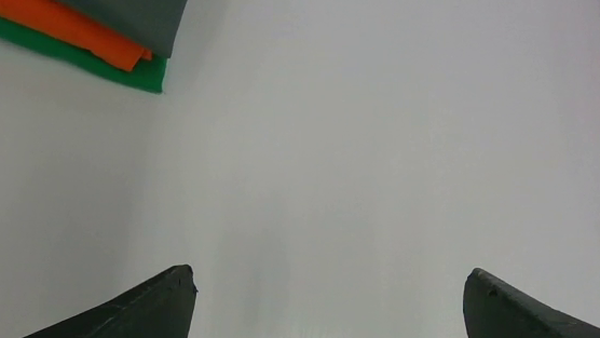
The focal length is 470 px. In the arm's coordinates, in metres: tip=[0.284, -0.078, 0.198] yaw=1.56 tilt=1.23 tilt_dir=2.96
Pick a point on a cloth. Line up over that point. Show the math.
Cloth: pixel (38, 42)
Going straight down, the gripper lands at: (207, 328)
Gap right in the image ≈ -0.126 m
Gap up in the image ≈ 0.172 m
Image right, in the arm's axes = (cos(yaw), sin(yaw)) = (cos(1.56), sin(1.56)) = (0.011, 1.000)
Image up, in the arm's axes = (-sin(yaw), cos(yaw)) = (-1.000, 0.011)
Move = gap right × image right + gap up × image up = -0.126 × (0.011, 1.000) + 0.172 × (-1.000, 0.011) = (-0.173, -0.124) m
New position = tip + move = (0.284, -0.078) + (-0.173, -0.124) = (0.111, -0.202) m
Length of the move = √((-0.173)² + (-0.124)²) = 0.213 m
Lined up to begin with (within 0.02 m)? 0.213 ≥ 0.02, so no
